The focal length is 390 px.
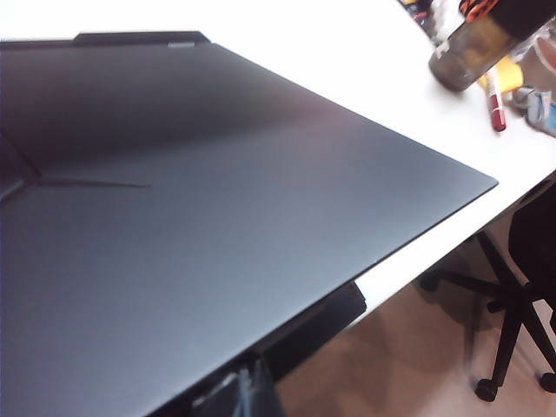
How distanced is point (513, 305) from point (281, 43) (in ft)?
4.714

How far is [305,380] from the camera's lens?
107.5 centimetres

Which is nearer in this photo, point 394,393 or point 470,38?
point 470,38

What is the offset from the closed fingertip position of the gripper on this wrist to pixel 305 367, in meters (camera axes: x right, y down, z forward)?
(0.064, 0.399, 0.997)

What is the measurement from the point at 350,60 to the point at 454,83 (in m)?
0.184

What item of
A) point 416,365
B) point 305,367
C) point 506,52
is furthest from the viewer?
point 416,365

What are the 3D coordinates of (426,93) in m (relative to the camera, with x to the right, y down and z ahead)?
(0.191, -0.158, 0.538)

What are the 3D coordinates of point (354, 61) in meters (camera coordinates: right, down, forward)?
(0.084, -0.183, 0.487)

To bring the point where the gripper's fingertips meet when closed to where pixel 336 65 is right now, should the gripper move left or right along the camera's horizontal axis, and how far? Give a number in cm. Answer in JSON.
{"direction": "right", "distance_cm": 6.9}

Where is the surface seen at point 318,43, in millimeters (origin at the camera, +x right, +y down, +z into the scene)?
(39, -197, 468)

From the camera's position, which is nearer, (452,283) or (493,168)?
(493,168)

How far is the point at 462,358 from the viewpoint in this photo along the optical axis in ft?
4.526

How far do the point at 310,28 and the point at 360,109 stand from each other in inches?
4.89

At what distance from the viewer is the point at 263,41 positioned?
417 millimetres

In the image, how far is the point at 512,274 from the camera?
5.095 feet

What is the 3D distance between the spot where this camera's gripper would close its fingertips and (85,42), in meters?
0.301

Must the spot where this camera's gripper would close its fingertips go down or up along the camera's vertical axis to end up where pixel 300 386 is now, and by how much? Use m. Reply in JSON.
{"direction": "down", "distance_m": 0.435}

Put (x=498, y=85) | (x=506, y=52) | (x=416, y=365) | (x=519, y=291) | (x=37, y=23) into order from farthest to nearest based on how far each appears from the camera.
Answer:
(x=519, y=291) > (x=416, y=365) > (x=498, y=85) > (x=506, y=52) > (x=37, y=23)

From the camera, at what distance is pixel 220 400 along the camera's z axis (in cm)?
7.9

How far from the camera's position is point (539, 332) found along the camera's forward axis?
139.2cm

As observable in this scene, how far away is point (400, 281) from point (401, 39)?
1.320ft

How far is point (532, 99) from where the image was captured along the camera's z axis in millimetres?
628

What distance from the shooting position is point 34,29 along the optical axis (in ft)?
0.948

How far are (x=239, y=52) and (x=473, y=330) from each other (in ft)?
4.737

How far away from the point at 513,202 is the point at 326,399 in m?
0.793

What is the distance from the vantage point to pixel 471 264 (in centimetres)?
167.7

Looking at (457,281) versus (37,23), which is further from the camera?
(457,281)
